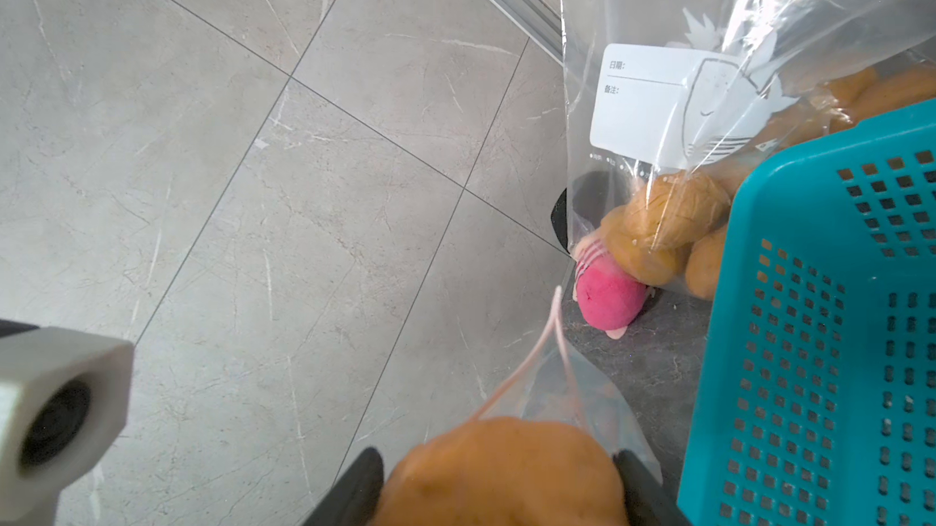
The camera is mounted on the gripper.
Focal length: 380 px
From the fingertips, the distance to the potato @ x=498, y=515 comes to 26 millimeters.
